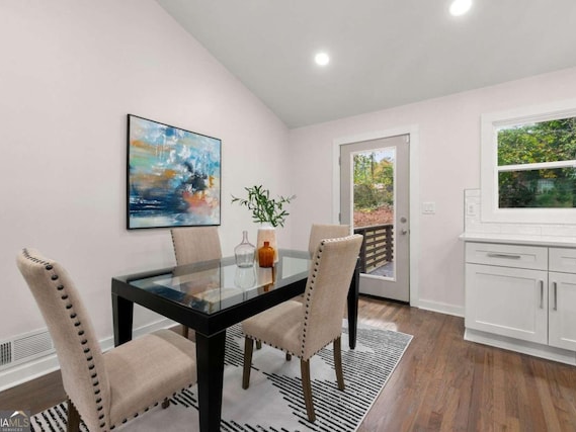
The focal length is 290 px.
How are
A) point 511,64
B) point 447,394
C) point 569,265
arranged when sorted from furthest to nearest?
1. point 511,64
2. point 569,265
3. point 447,394

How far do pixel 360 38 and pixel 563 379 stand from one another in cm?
300

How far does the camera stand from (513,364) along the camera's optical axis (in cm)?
207

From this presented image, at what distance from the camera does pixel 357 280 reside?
2.23 m

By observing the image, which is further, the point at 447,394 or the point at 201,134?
the point at 201,134

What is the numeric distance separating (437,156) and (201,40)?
2.74 meters

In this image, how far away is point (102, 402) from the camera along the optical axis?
100cm

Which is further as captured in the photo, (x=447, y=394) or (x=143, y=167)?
(x=143, y=167)

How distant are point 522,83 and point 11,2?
13.1 ft

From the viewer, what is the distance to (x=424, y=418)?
1546mm

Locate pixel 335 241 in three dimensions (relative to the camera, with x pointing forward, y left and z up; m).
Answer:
(1.40, -0.23, -0.12)

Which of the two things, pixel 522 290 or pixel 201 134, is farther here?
pixel 201 134

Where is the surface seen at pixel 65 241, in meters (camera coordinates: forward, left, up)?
(2.04, 1.59, -0.18)

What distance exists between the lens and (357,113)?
357 centimetres

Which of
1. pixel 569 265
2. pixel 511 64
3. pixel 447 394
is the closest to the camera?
pixel 447 394

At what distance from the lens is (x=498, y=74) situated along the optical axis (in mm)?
2632

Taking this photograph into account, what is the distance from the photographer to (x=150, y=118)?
8.22 feet

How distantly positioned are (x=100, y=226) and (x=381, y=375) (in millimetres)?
2331

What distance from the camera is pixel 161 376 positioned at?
1183 millimetres

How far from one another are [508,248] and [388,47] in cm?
202

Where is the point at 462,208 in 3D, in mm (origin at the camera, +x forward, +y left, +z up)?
(2923, -1790, 72)

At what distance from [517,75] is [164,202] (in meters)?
3.42

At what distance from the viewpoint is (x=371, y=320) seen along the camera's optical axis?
2.89 metres
